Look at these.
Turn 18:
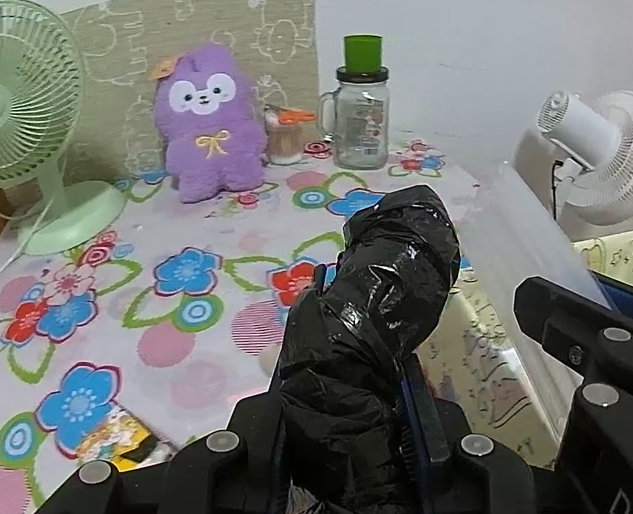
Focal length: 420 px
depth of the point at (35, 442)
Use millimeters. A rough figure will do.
Depth: 259 millimetres.
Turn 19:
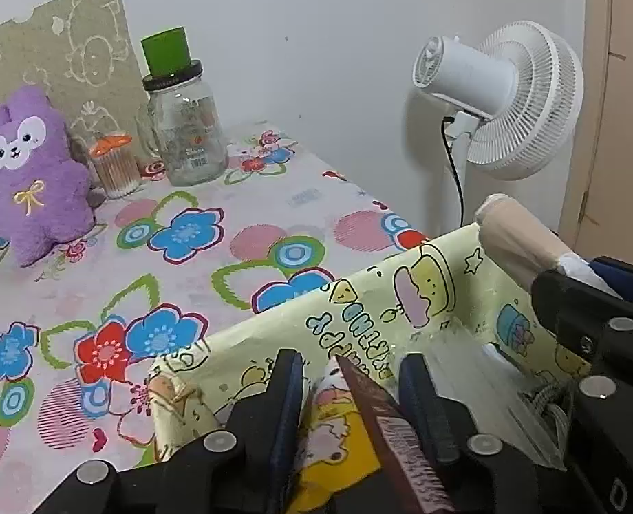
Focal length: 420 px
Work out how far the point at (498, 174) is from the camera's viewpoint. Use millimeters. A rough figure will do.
Around 652 millimetres.
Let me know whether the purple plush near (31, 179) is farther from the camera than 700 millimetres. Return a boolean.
False
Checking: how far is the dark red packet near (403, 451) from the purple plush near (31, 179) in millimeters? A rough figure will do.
Around 500 millimetres.
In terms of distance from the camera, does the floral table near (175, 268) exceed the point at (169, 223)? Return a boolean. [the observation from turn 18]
False
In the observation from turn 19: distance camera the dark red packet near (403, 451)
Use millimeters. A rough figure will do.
The camera is 72 millimetres from the dark red packet near (403, 451).
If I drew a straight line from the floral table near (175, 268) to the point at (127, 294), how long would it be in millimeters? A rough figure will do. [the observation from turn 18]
approx 59 millimetres
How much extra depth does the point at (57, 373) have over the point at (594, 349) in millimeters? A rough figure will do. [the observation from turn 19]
by 206 millimetres
